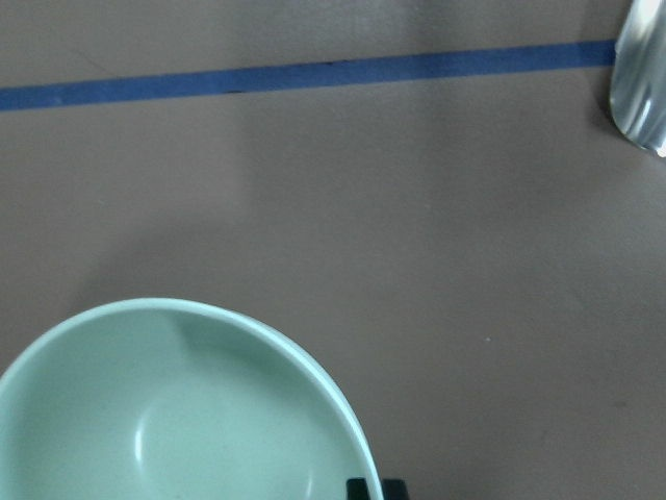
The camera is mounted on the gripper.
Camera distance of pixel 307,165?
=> 214 millimeters
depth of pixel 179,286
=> 221 millimeters
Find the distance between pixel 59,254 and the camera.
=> 228 millimeters
